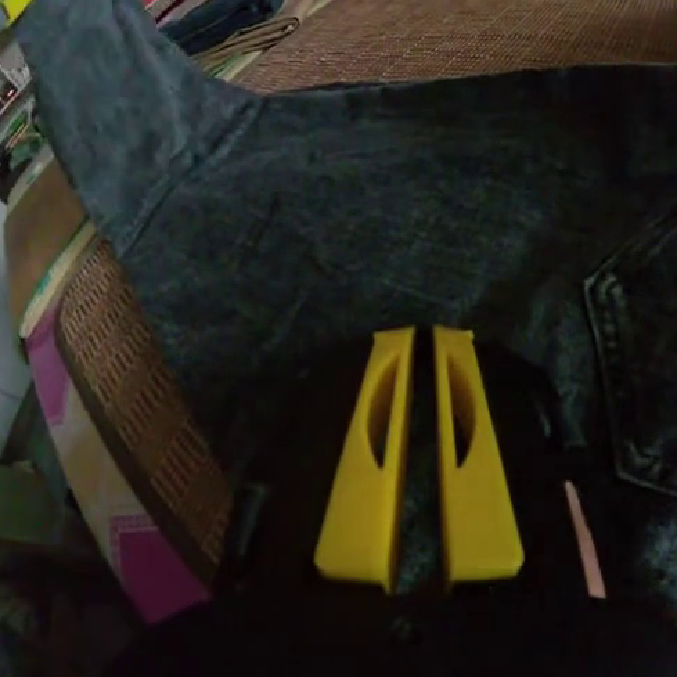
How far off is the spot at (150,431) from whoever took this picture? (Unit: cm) 27.9
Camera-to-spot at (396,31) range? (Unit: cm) 37.6
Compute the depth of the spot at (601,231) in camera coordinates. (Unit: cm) 16.7
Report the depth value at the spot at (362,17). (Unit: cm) 43.9
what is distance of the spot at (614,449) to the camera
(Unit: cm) 13.5
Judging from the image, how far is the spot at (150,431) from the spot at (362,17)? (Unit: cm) 55.9
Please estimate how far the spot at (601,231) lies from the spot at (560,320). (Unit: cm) 5.7
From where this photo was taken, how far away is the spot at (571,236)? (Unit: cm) 17.3
